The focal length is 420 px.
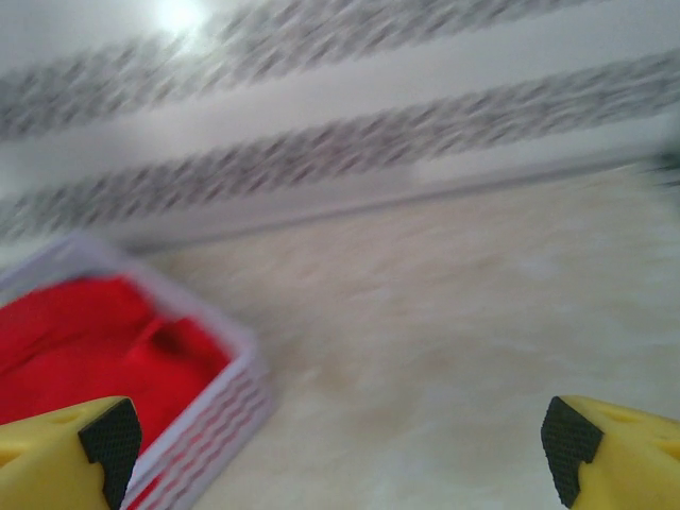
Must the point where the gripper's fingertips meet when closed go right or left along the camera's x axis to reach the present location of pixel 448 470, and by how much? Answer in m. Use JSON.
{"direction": "right", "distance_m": 0.072}

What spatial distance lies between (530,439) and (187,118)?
0.46 metres

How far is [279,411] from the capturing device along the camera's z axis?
13.27 inches

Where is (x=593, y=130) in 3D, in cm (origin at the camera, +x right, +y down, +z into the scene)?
(29.1, -14.9, 47.6)

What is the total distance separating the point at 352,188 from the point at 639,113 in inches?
13.18

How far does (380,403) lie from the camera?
32.2 cm

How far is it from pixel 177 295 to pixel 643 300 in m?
0.38

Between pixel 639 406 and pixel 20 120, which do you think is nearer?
pixel 639 406

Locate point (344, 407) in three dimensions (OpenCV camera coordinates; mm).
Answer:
(4, 116, 327)

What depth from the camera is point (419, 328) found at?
0.37 meters

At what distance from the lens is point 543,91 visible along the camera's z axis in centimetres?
45.0

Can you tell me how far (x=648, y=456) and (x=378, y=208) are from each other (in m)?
0.46

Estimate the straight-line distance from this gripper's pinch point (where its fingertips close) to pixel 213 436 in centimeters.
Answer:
22.5

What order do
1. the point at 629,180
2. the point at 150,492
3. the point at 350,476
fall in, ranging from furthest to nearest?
the point at 629,180 > the point at 350,476 > the point at 150,492

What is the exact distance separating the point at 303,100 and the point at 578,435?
44.1 cm

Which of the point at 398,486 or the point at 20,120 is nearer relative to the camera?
the point at 398,486

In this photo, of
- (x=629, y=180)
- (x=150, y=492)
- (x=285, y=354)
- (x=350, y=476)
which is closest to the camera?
(x=150, y=492)

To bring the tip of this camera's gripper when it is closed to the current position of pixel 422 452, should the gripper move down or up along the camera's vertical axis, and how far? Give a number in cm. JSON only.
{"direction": "down", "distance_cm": 9.8}

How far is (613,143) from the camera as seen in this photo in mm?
486

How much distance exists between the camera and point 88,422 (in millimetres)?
78

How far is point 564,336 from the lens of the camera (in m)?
0.33

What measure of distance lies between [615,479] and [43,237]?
2.285 ft

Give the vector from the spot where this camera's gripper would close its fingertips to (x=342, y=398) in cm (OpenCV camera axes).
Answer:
(0.1, 7.6, 24.0)

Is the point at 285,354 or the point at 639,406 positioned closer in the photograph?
the point at 639,406

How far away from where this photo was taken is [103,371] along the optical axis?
12.58 inches

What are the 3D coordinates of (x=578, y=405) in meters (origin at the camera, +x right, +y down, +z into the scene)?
(0.047, 0.029, 0.082)

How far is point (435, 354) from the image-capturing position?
1.127ft
